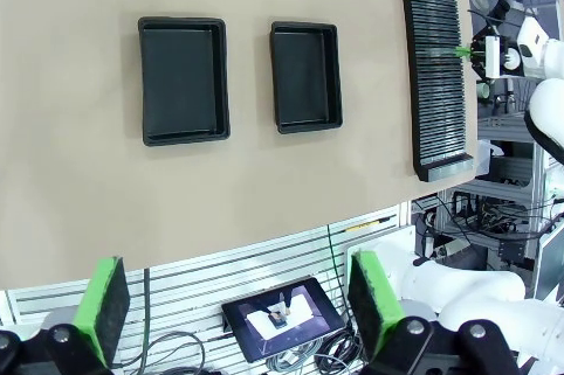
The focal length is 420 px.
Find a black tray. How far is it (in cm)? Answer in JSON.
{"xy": [184, 49], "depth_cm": 65.0}
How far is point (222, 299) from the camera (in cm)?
86.6
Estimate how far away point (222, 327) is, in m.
0.871
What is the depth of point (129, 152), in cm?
62.5
